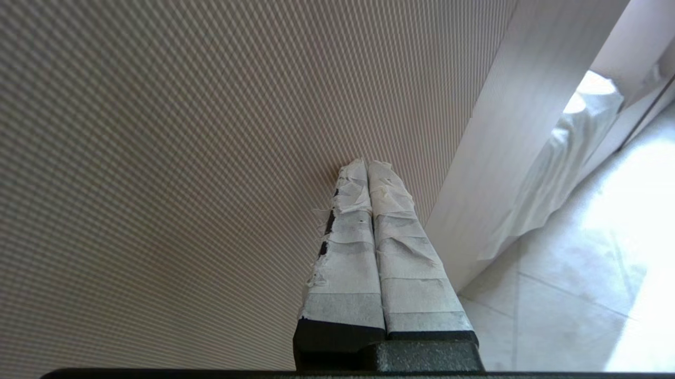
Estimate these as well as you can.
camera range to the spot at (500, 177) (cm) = 48.9
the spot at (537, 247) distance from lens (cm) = 119.6
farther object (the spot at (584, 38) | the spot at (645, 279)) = spot at (645, 279)
